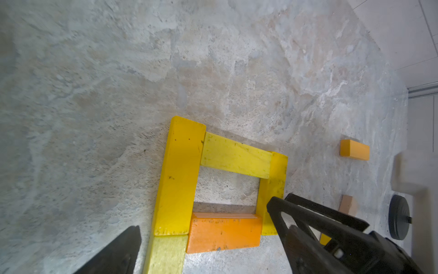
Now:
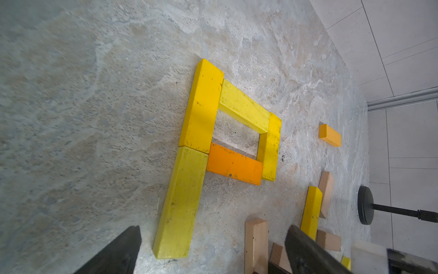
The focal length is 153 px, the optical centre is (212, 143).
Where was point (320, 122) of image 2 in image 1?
[342, 136]
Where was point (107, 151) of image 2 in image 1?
[60, 263]
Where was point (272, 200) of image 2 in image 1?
[276, 250]
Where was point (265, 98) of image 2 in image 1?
[268, 129]
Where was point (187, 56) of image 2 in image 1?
[157, 112]
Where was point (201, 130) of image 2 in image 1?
[177, 209]
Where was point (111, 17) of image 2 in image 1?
[46, 96]
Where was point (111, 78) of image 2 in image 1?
[54, 174]
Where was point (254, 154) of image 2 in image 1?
[253, 203]
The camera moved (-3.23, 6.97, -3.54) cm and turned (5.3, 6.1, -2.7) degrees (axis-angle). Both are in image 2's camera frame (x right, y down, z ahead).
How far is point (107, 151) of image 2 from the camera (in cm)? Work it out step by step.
Match in image 1: (60, 263)
Lens distortion: small, but non-square pixels can throw off triangulation
Estimated depth ≈ 11.5 cm
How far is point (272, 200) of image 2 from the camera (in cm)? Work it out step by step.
Match in image 1: (276, 250)
Lens distortion: small, but non-square pixels can throw off triangulation
Estimated depth ≈ 22.4 cm
